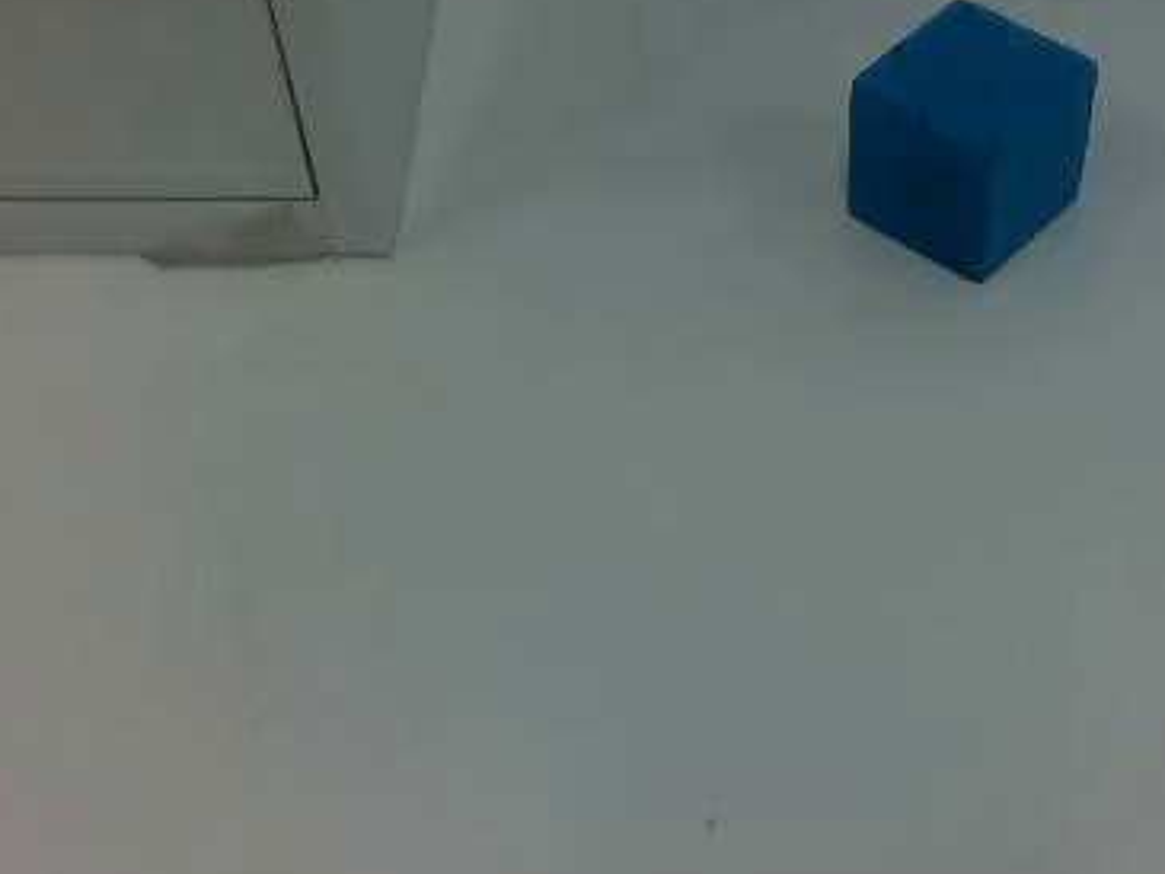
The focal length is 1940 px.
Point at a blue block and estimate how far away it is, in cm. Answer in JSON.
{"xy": [975, 113], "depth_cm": 53.0}
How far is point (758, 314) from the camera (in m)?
0.56
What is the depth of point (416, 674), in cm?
47.9
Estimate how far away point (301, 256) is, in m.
0.57
